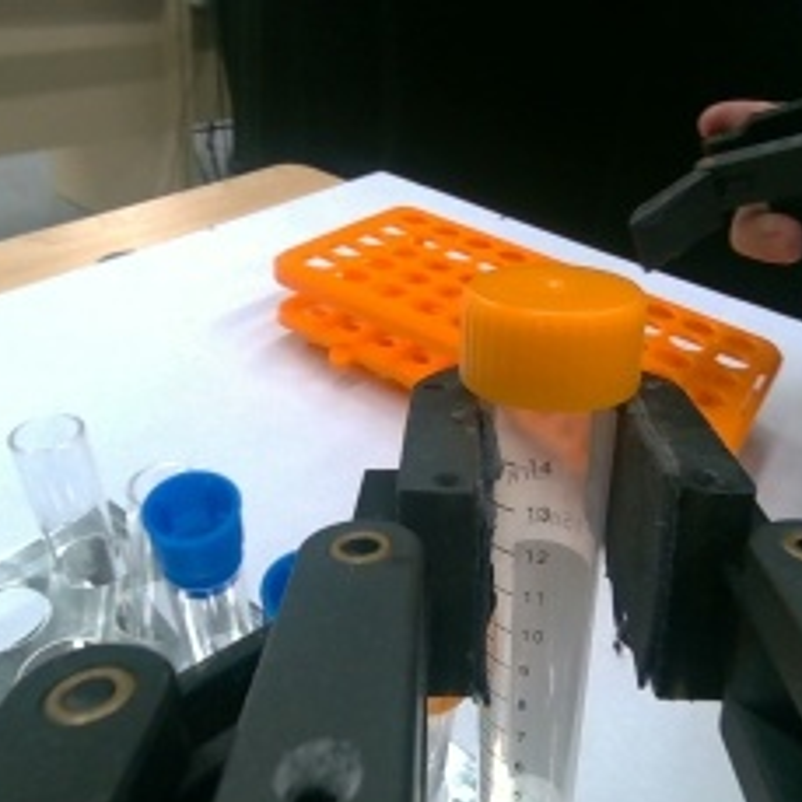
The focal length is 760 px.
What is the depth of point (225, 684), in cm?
7.0
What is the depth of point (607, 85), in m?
1.10
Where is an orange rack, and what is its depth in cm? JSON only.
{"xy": [376, 278], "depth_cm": 38.9}
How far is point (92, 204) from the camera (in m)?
2.00
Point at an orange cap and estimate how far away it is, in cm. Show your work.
Pixel: (551, 316)
Edges: (462, 331), (644, 342)
Span in the image = sqrt((644 - 462)**2 + (342 - 331)**2) = 182 px
Real span ~ 2.1 cm
Depth = focal length * real span / span in the image = 760 * 2.1 / 182 = 8.8 cm
